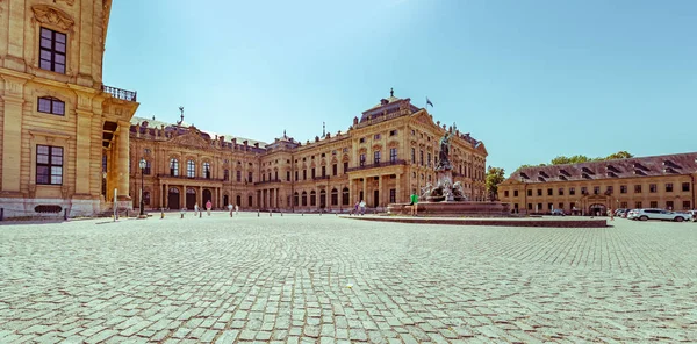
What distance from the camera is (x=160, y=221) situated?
19.0 metres

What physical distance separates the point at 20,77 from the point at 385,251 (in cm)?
2202

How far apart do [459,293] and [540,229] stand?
12.4 meters

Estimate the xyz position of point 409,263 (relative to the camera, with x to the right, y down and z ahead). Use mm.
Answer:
(1067, 1595, 5672)

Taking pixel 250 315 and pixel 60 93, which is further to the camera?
pixel 60 93

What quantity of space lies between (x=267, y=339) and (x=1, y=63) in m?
23.8

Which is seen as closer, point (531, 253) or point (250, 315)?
point (250, 315)

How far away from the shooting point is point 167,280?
4.27m

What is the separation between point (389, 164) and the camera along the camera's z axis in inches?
1726

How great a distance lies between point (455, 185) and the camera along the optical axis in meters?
24.0

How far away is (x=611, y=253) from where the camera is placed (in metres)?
7.20

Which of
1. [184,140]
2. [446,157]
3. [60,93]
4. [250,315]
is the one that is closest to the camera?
[250,315]

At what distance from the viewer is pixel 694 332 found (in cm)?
279

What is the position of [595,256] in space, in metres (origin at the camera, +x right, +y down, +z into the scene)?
(5.17, 1.77, 6.80)

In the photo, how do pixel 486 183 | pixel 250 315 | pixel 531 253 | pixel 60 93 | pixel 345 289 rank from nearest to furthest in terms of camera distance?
1. pixel 250 315
2. pixel 345 289
3. pixel 531 253
4. pixel 60 93
5. pixel 486 183

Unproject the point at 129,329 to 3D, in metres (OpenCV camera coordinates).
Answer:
(-1.83, 1.31, 2.71)

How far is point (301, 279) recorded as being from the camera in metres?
4.41

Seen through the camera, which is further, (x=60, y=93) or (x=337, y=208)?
(x=337, y=208)

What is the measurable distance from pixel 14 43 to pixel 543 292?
85.0 feet

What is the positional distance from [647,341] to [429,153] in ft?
154

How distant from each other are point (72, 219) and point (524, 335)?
2211cm

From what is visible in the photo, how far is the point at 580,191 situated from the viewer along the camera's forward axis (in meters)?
56.7

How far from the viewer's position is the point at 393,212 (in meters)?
26.3
